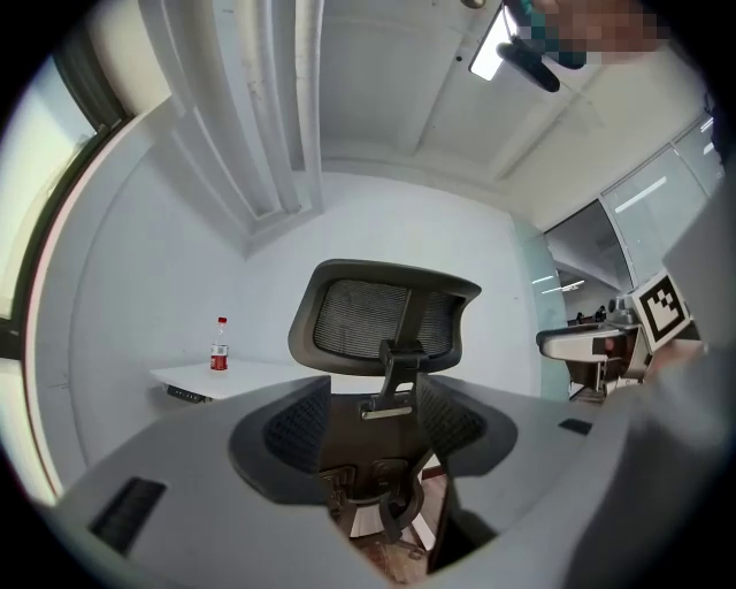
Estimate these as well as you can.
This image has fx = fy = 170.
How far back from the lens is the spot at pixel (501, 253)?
1.4 m
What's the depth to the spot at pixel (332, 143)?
1.7 m
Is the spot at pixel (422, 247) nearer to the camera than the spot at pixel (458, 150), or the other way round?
The spot at pixel (422, 247)
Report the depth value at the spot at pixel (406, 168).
1.7 m
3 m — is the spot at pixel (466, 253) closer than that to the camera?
Yes
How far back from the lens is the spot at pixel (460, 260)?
1.3 m
